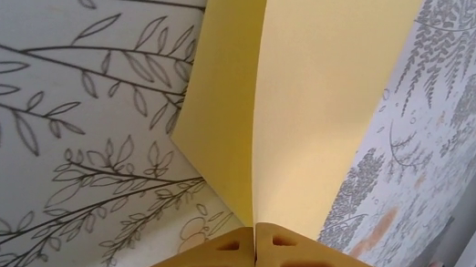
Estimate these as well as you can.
**Along the hand's own axes, what displacement gets it to the yellow paper at [302, 40]? I need it in cm. Number only. Count right and down and forward as positive.**
(+1.1, -4.9, +1.7)

